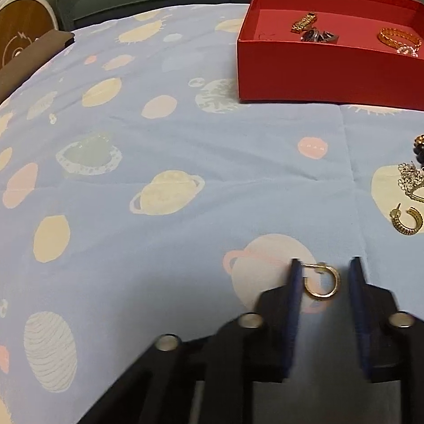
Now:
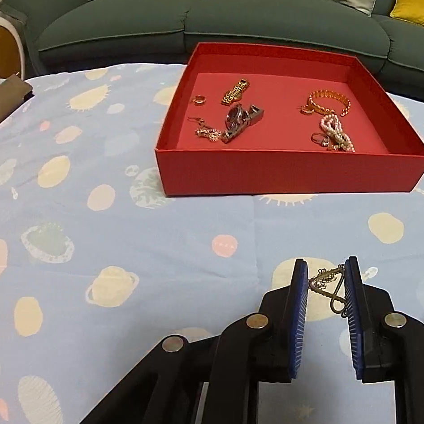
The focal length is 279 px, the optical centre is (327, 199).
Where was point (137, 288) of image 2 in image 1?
[202, 192]
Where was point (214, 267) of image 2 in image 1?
[301, 168]
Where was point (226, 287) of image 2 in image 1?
[316, 189]
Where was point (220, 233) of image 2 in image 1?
[307, 136]
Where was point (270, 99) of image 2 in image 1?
[340, 31]
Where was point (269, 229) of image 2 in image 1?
[360, 135]
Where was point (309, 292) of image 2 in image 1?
[412, 199]
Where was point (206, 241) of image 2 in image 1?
[291, 142]
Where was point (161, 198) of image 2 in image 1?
[233, 104]
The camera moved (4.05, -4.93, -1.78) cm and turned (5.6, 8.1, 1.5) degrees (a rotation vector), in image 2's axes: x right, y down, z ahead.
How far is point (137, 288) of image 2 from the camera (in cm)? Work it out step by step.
Same point in image 1: (202, 192)
Lens distortion: too large to triangulate
Depth ≈ 15.0 cm
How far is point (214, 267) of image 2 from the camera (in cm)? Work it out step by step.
Same point in image 1: (301, 168)
Lens distortion: too large to triangulate
Depth ≈ 17.9 cm
